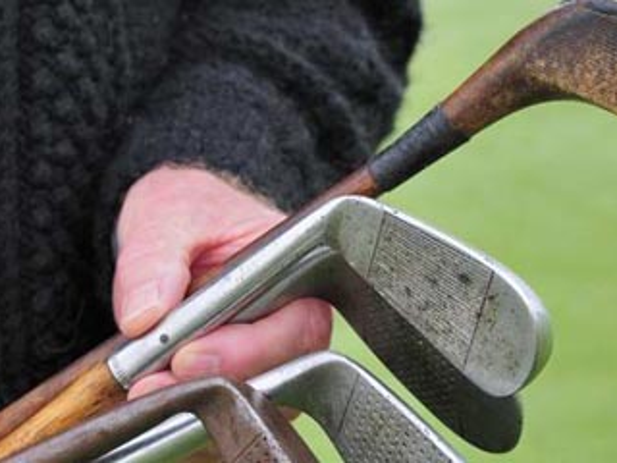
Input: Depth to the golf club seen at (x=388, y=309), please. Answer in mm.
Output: ~1015mm.
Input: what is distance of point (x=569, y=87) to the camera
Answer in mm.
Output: ~1026mm.
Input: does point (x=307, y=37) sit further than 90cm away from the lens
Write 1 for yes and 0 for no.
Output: 1
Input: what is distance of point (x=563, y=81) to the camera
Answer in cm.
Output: ~102.6cm.
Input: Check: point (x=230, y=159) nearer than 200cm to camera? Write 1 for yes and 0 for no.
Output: 1
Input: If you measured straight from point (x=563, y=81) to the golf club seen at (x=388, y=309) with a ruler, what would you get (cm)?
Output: ~10.8cm.
